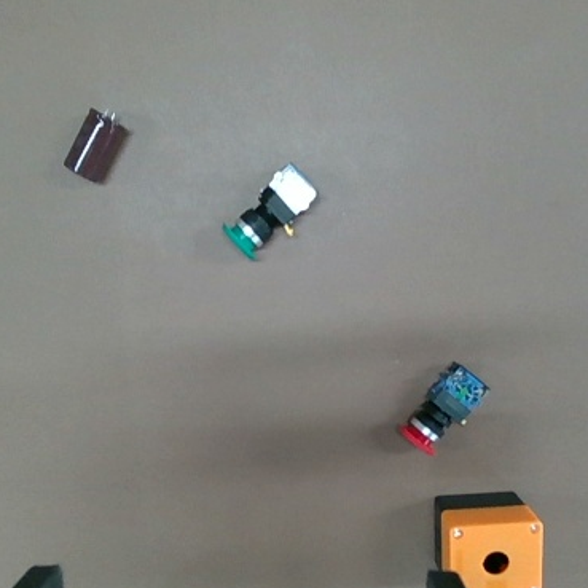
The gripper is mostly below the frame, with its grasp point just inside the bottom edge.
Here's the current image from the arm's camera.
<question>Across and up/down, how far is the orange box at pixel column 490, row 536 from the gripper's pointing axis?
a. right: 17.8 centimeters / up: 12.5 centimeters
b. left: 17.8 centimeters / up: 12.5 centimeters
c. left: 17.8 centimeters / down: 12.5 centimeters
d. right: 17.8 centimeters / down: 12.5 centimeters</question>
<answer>d</answer>
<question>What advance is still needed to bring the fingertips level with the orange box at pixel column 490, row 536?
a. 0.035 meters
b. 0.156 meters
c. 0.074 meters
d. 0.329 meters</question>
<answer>d</answer>
